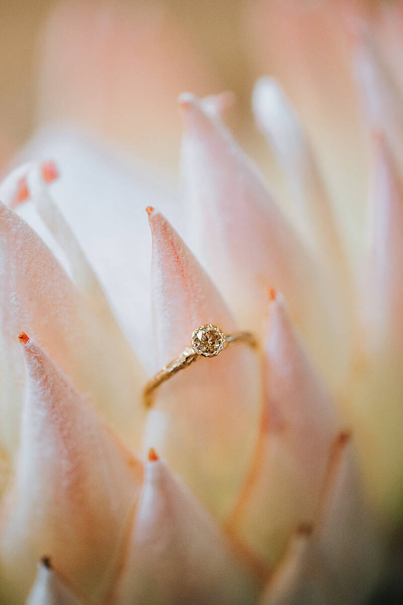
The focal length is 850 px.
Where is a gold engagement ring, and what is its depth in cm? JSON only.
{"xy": [193, 353], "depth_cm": 13.5}
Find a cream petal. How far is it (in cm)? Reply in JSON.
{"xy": [205, 387], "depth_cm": 13.9}
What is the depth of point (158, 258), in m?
0.133
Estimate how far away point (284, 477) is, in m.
0.144
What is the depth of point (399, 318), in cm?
15.6
